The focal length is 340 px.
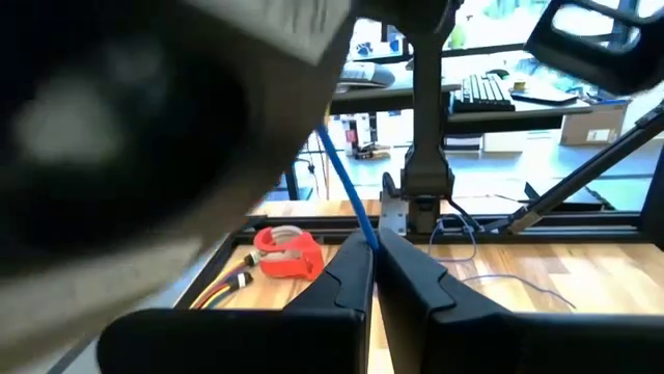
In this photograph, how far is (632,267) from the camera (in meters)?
0.432

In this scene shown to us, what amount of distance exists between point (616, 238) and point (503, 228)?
0.499 ft

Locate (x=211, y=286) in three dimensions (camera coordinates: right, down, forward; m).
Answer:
(-0.180, 0.139, 0.486)

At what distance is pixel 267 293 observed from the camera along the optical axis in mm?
463

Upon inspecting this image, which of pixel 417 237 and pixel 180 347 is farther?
pixel 417 237

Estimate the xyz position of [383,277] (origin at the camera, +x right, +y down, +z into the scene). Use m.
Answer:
(0.013, 0.023, 0.087)

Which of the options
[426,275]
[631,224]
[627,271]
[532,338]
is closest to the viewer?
[532,338]

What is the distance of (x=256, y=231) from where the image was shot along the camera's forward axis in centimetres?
58.3

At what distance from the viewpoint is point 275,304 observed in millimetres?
443

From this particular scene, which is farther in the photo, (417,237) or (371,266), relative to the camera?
(417,237)

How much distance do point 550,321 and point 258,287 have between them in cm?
47.6

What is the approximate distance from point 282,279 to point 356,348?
1.528 ft

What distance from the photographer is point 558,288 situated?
417 millimetres

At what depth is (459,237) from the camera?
20.39 inches

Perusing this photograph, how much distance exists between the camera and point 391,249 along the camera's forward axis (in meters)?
0.086

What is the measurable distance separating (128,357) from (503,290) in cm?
46.6

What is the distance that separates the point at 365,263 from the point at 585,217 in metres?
0.583

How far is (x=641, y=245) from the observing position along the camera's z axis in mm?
464

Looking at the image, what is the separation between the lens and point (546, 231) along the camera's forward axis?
504 mm

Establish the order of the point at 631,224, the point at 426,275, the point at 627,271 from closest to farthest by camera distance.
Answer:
the point at 426,275 → the point at 627,271 → the point at 631,224

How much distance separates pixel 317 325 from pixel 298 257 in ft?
1.493

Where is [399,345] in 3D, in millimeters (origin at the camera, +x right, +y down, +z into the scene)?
(15, 35, 75)

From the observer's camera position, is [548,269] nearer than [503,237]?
Yes
